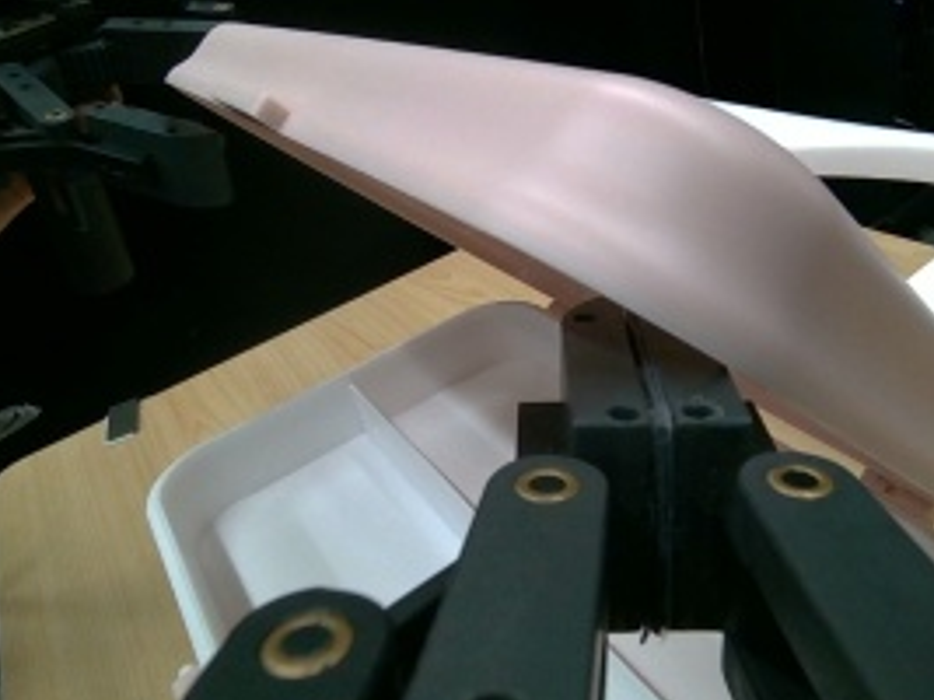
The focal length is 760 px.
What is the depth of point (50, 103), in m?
0.221
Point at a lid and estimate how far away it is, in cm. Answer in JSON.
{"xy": [575, 173], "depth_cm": 8.5}
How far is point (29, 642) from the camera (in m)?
0.378
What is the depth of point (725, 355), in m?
0.086
